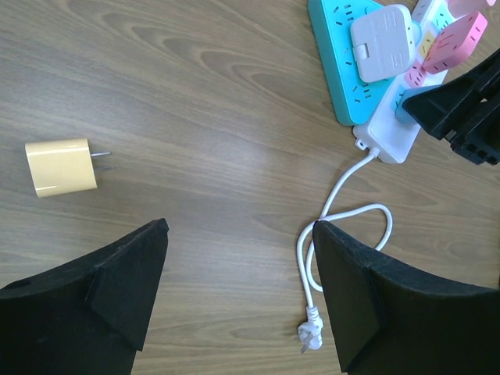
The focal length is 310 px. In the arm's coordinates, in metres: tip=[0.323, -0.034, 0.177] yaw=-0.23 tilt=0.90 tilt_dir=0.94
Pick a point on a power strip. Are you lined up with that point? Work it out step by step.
Power strip: pixel (383, 133)
Where the gripper would land if it went straight down: (172, 196)
Gap right in the picture ≈ 0.246 m
Gap up in the picture ≈ 0.066 m
Picture right, in the arm's axes = (cos(yaw), sin(yaw)) = (cos(-0.23), sin(-0.23)) = (0.974, -0.228)
Picture up, in the arm's axes = (-sin(yaw), cos(yaw)) = (0.228, 0.974)
Move = gap right × picture right + gap up × picture up = 0.246 × (0.974, -0.228) + 0.066 × (0.228, 0.974) = (0.255, 0.008) m
Target = tip + move = (0.323, -0.034) + (0.255, 0.008) = (0.578, -0.026) m
Distance to move = √(0.255² + 0.008²) = 0.255 m
Lined up (within 0.02 m)? 0.255 ≥ 0.02, so no
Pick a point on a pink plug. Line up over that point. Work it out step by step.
Pink plug: pixel (454, 46)
Where the gripper would land if it went straight down: (172, 196)
Gap right in the picture ≈ 0.302 m
Gap up in the picture ≈ 0.161 m
Picture right, in the arm's axes = (cos(yaw), sin(yaw)) = (cos(-0.23), sin(-0.23)) = (0.974, -0.228)
Picture up, in the arm's axes = (-sin(yaw), cos(yaw)) = (0.228, 0.974)
Move = gap right × picture right + gap up × picture up = 0.302 × (0.974, -0.228) + 0.161 × (0.228, 0.974) = (0.331, 0.088) m
Target = tip + move = (0.323, -0.034) + (0.331, 0.088) = (0.654, 0.054) m
Distance to move = √(0.331² + 0.088²) = 0.342 m
Already lined up (within 0.02 m)? 0.342 ≥ 0.02, so no
